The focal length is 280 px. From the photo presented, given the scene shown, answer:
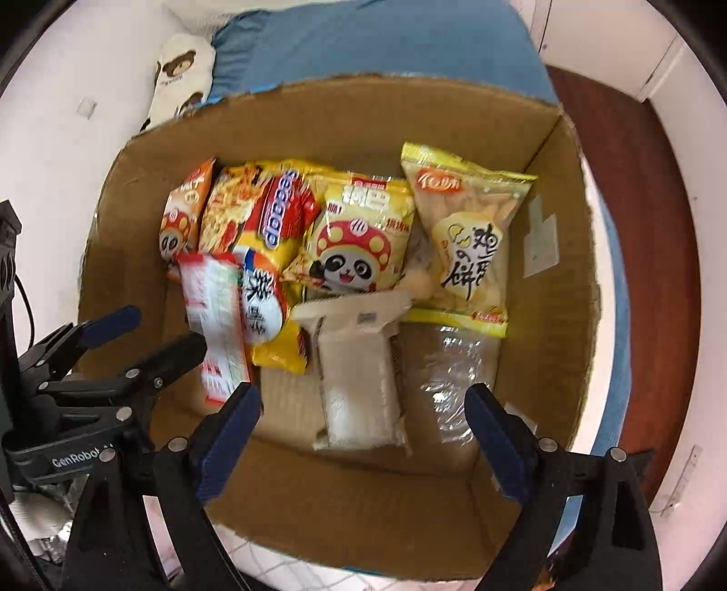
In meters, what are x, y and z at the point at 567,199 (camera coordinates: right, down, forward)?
(0.105, -0.055, 0.103)

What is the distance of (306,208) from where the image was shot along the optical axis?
198 mm

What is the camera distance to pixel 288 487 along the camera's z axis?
6.49 inches

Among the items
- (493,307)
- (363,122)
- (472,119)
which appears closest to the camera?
(472,119)

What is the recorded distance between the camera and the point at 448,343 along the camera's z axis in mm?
190

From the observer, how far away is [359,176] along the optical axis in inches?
7.03

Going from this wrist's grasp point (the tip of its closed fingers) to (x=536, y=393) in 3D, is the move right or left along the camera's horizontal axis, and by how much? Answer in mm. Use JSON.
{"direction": "right", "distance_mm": 95}

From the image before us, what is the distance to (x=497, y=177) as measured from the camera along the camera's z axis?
14.1cm

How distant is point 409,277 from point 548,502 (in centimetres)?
15.4

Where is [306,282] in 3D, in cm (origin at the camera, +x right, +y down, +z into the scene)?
(-3.6, -1.9, 19.1)

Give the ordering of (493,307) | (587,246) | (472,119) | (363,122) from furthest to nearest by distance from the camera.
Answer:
(493,307), (363,122), (472,119), (587,246)

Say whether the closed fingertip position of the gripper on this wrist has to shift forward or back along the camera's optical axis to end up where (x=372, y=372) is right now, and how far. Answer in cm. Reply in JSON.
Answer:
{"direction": "forward", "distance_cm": 5.0}

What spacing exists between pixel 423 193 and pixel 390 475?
0.205 meters

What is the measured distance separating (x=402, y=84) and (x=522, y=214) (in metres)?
0.115

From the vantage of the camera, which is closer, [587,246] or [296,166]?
[587,246]

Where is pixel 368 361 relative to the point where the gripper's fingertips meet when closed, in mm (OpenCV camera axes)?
(6, -2, 50)

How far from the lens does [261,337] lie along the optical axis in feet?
0.660

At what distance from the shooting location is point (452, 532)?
0.127 meters

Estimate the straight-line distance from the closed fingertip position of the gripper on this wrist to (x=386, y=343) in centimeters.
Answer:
5.4

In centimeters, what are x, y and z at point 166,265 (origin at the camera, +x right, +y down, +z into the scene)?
(-19.6, -4.4, 23.4)

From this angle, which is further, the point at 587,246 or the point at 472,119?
the point at 472,119

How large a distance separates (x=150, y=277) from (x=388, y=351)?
0.237 meters

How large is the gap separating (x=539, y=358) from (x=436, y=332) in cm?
7.8

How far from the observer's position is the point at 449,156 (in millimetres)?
145

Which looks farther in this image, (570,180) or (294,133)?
(294,133)

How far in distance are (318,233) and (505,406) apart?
0.169m

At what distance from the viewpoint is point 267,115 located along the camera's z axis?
0.461 feet
